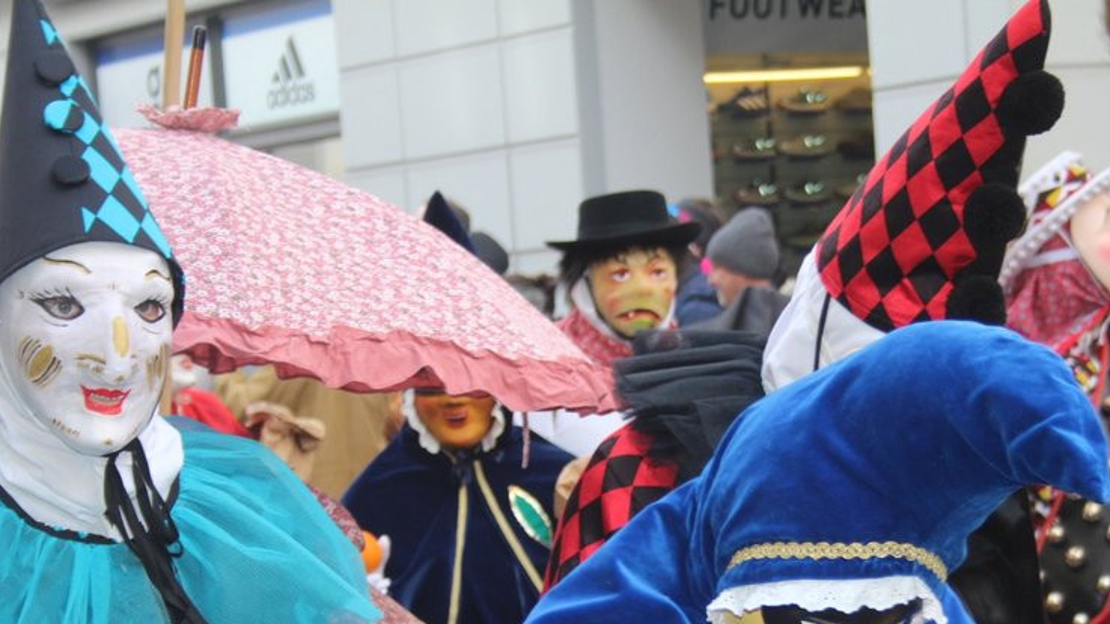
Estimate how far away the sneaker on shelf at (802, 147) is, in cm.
1225.8
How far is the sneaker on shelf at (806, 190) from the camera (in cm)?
1209.4
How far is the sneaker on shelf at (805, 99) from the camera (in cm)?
1231.2
